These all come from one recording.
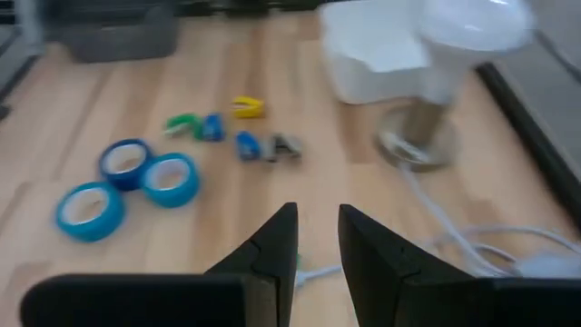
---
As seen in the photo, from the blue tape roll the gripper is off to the right.
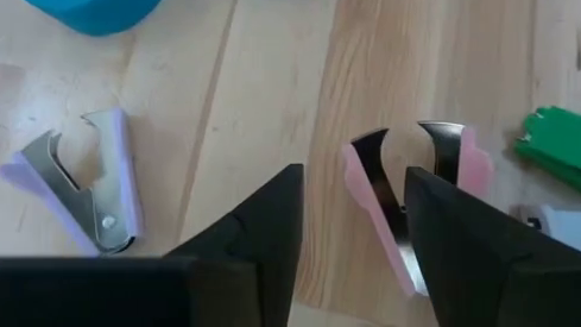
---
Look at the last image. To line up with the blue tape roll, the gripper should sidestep left.
